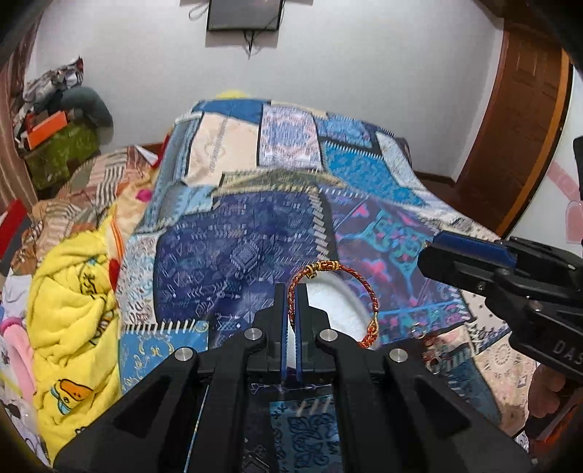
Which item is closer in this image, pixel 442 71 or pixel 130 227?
pixel 130 227

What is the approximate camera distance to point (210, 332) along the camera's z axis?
0.581 ft

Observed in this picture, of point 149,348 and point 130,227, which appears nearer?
point 149,348

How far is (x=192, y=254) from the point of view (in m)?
0.22

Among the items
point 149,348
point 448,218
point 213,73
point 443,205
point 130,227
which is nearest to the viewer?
point 149,348

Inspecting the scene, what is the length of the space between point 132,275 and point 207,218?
0.13m

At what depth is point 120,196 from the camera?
1.302 feet

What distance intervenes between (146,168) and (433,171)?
2.21 m

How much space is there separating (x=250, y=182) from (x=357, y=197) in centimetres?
19.2

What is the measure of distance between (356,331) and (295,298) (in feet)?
0.31

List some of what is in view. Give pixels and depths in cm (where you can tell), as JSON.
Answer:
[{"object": "quilt", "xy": [240, 254], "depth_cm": 22.5}, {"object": "screen", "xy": [244, 14]}, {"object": "box", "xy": [338, 302], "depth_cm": 19.3}]

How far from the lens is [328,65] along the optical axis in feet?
3.51

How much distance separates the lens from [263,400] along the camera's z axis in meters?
0.14

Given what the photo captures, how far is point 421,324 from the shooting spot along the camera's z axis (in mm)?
215

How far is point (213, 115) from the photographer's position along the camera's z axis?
530mm

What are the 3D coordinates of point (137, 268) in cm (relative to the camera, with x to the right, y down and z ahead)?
(-19.3, 4.2, 22.7)

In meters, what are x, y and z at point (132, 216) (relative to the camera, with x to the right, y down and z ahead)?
(-0.304, -0.034, 0.345)

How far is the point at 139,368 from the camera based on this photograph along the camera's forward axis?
0.18m
